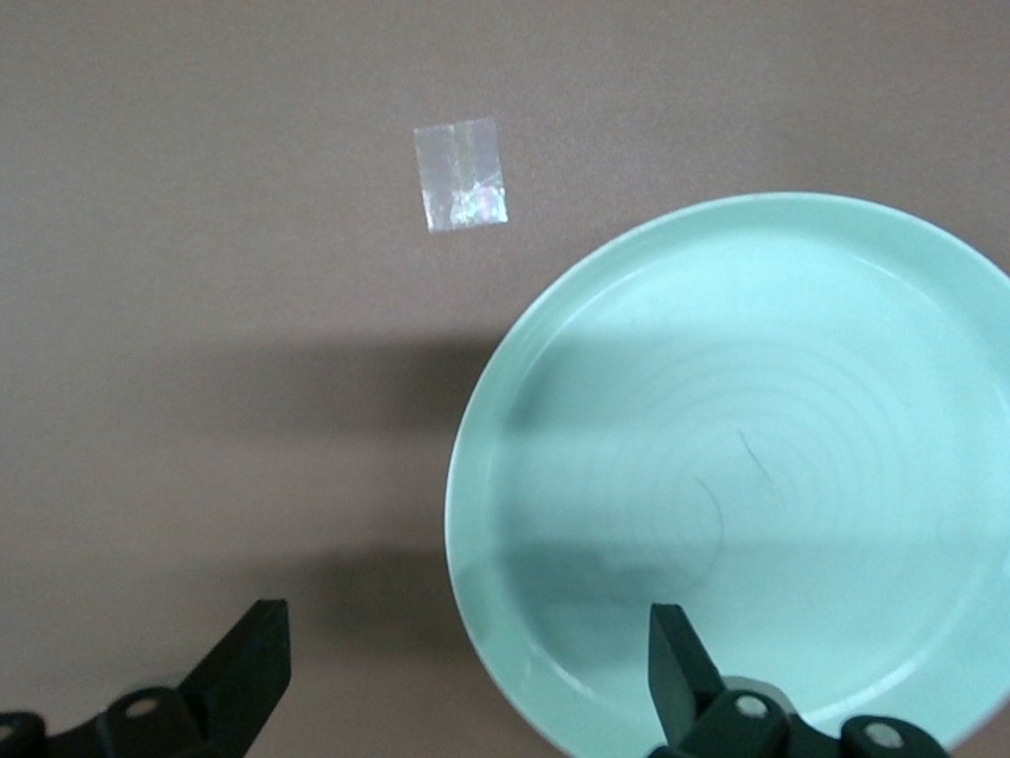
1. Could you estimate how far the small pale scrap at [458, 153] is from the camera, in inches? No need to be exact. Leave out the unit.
7
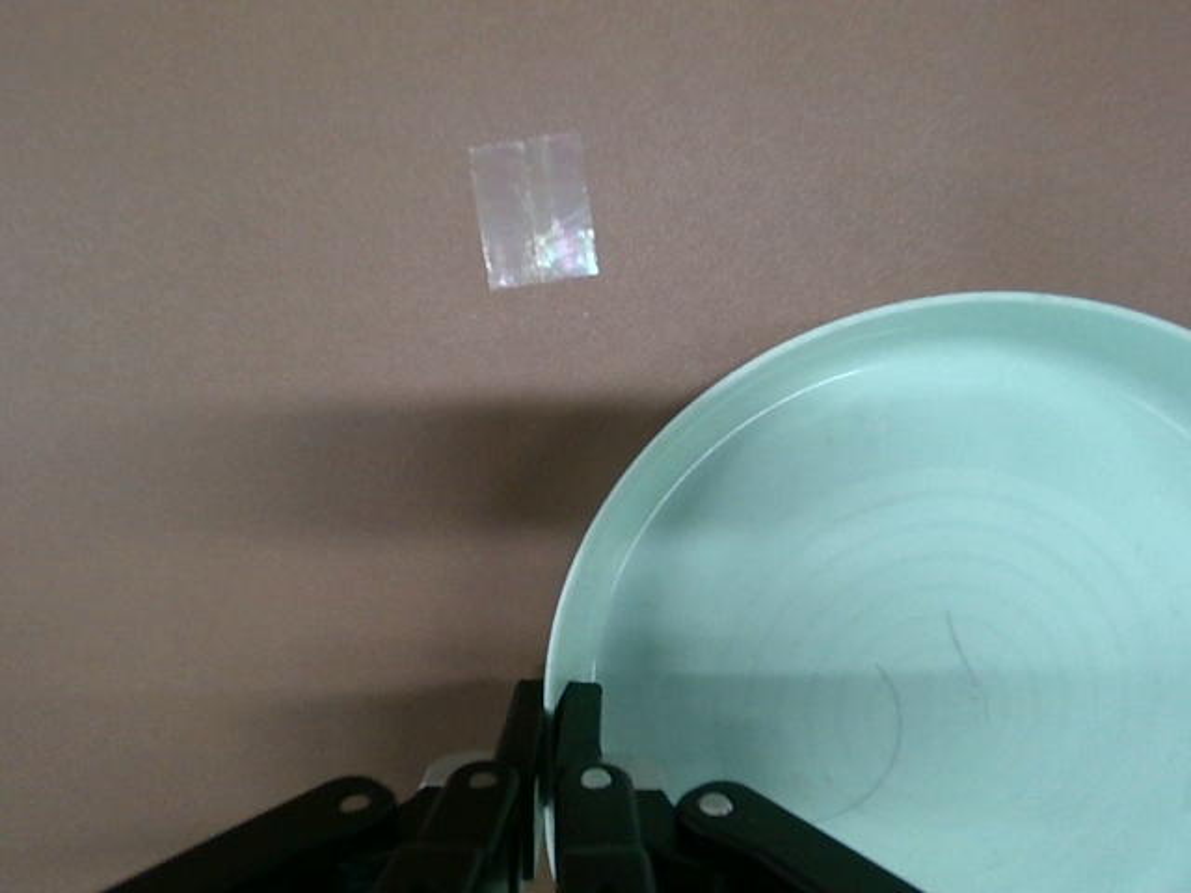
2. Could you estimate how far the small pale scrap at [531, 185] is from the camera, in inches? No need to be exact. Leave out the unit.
6
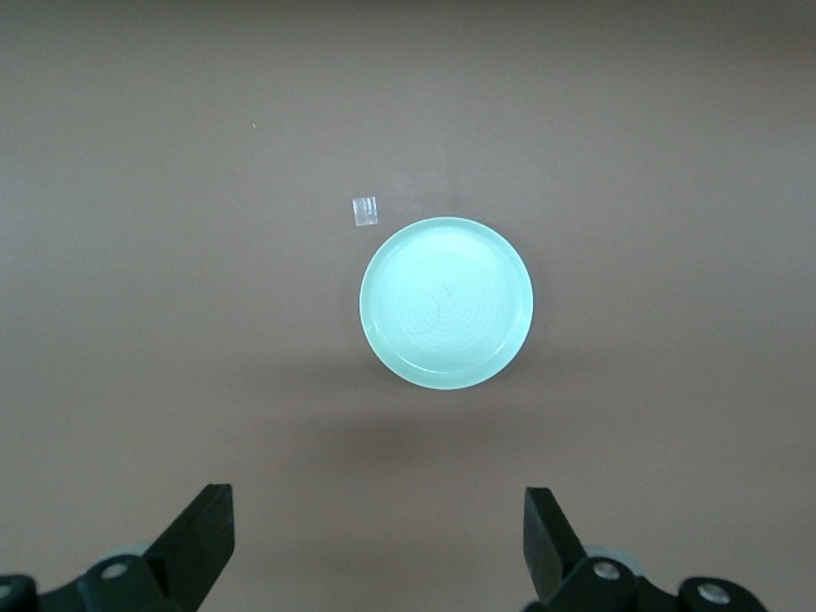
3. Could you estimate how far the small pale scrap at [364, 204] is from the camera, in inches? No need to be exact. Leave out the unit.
21
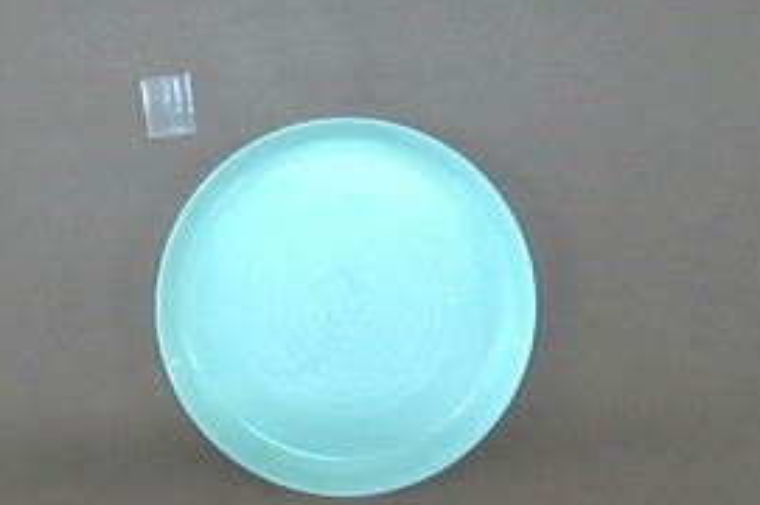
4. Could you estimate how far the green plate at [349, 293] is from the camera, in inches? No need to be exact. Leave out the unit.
21
